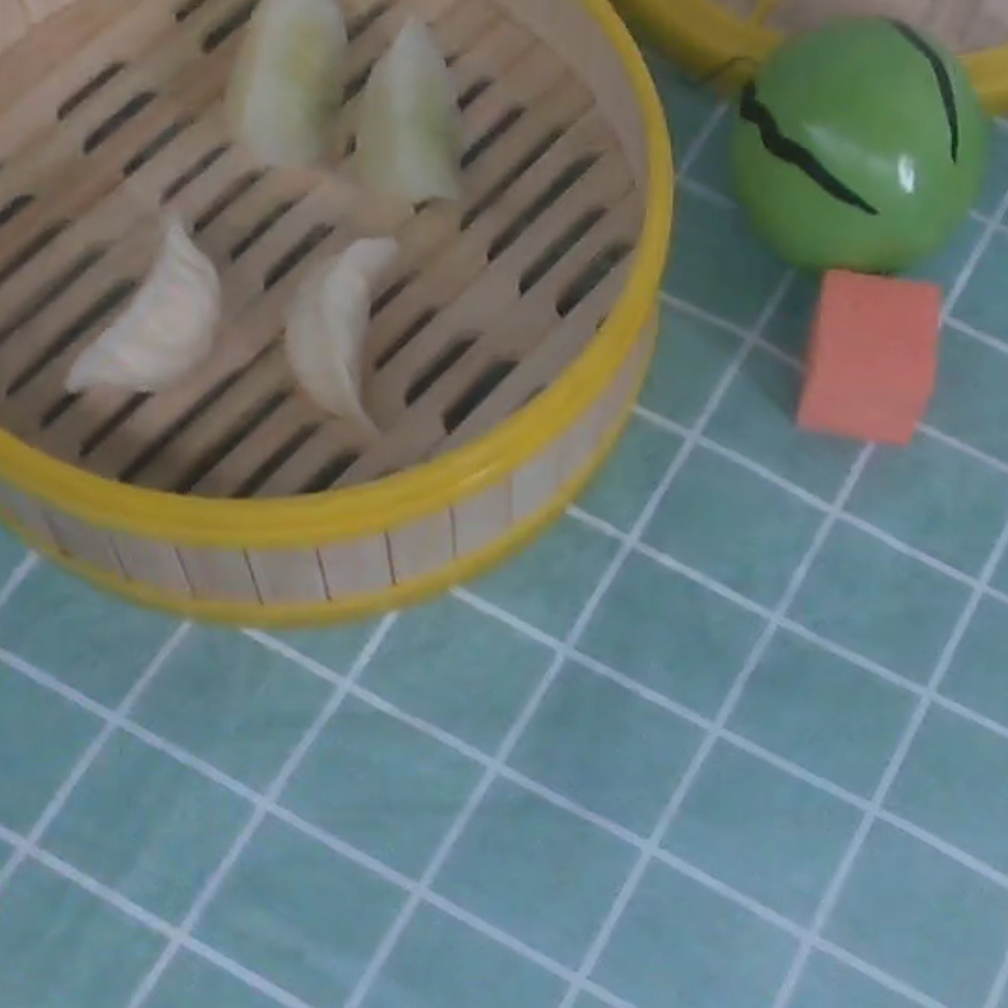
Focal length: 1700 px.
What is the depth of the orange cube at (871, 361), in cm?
49.6
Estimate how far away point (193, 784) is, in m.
0.460
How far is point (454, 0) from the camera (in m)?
0.531
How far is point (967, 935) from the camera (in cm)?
45.2
